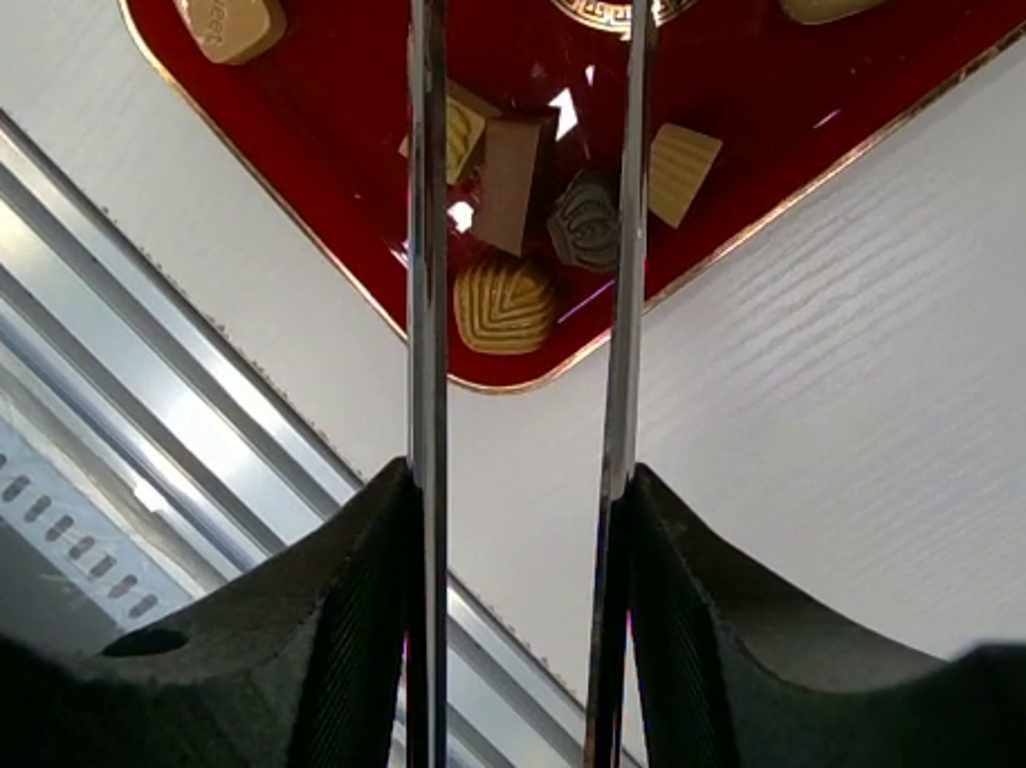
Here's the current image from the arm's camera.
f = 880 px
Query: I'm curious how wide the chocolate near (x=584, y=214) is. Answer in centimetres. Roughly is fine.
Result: My estimate is 2 centimetres.
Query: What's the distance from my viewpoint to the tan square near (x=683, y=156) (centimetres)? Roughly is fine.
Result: It's 23 centimetres away.
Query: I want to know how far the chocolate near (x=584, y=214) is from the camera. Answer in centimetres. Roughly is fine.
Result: Roughly 24 centimetres from the viewpoint.
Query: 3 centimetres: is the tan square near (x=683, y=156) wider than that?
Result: no
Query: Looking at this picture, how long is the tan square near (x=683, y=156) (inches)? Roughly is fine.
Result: I'd say 1 inch.
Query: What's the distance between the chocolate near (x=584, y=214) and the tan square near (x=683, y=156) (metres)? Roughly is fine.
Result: 0.03 metres or so.
